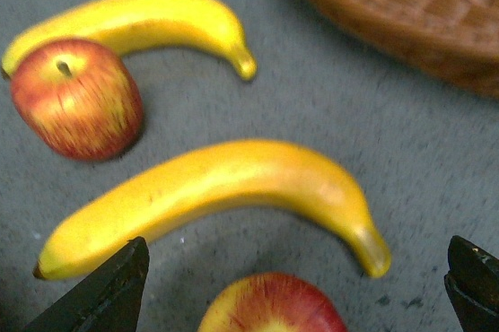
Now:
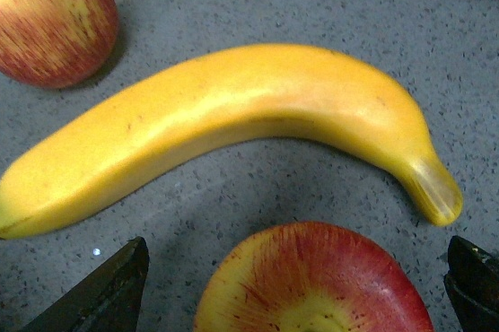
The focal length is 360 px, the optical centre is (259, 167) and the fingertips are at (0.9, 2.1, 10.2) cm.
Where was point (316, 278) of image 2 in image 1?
[276, 310]
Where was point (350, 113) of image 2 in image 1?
[310, 191]
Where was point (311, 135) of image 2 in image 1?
[284, 206]
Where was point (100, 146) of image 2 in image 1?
[129, 212]
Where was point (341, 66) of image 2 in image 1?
[305, 158]
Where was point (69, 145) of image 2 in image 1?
[106, 211]
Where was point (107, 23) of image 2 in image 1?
[135, 116]
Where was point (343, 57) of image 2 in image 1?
[307, 151]
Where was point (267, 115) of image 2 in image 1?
[251, 191]
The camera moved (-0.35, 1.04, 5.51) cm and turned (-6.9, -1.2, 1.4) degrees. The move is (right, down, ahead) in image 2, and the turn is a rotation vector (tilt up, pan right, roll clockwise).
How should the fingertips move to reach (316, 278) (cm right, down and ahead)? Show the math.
Match in image 1: (276, 310)
Lens distortion: small
Corrected for the turn = (276, 310) rotated by (6.9, 1.2, -1.4) degrees = (286, 262)
Disparity in x = 286 - 316 = -30 px
Pixels from centre = 286 - 259 = 27 px
Depth = (focal length * move right - pixels from centre * move ahead) / disparity = (360 * (-0.35) - 27 * 5.51) / (-30) = (-126 - 148.77) / (-30) = -274.77 / (-30) = 9.2 cm
Right of the camera = (x - centre x) * depth / focal length = (316 - 259) * 9.2 / 360 = 1.5 cm
Down from the camera = (y - centre y) * depth / focal length = (278 - 167) * 9.2 / 360 = 2.8 cm
From the fingertips = (right, down, depth) - fingertips = (1.5, 2.8, 9.2) - (0.9, 2.1, 10.2) = (0.6, 0.7, -1.0) cm
Between the fingers? yes
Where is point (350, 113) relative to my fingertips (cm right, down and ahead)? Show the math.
Match in image 1: (310, 191)
Lens distortion: small
Corrected for the turn = (310, 191) rotated by (6.9, 1.2, -1.4) degrees = (318, 146)
Disparity in y = 146 - 113 = 33 px
Pixels from centre = 146 - 167 = -21 px
Depth = (focal length * move down - pixels from centre * move ahead) / disparity = (360 * 1.04 - (-21) * 5.51) / 33 = (374.4 - (-115.71)) / 33 = 490.11 / 33 = 14.9 cm
Right of the camera = (x - centre x) * depth / focal length = (350 - 259) * 14.9 / 360 = 3.8 cm
Down from the camera = (y - centre y) * depth / focal length = (113 - 167) * 14.9 / 360 = -2.2 cm
From the fingertips = (right, down, depth) - fingertips = (3.8, -2.2, 14.9) - (0.9, 2.1, 10.2) = (2.9, -4.3, 4.7) cm
Between the fingers? no
